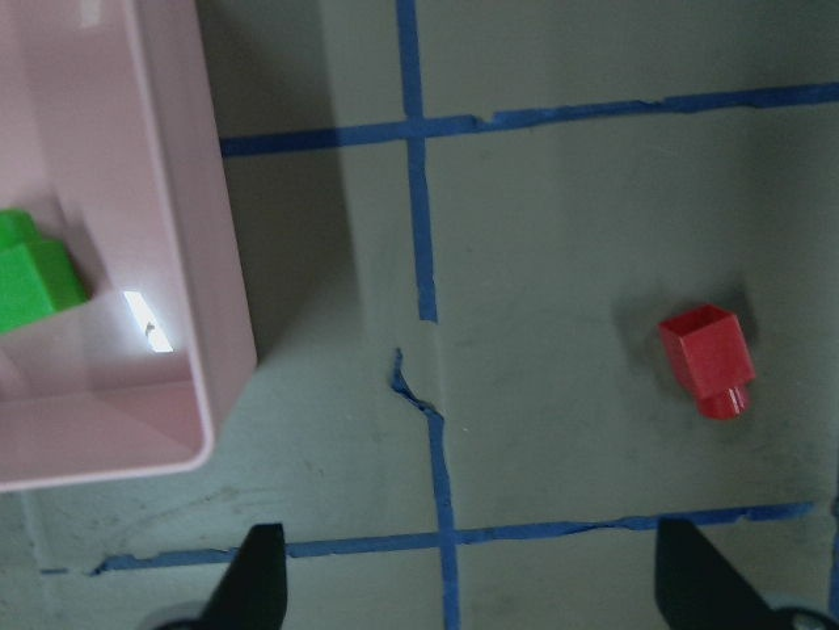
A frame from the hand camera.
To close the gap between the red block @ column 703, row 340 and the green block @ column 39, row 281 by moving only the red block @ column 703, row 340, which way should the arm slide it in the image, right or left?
Left.
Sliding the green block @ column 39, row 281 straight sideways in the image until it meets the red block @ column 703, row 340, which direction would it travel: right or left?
Right.
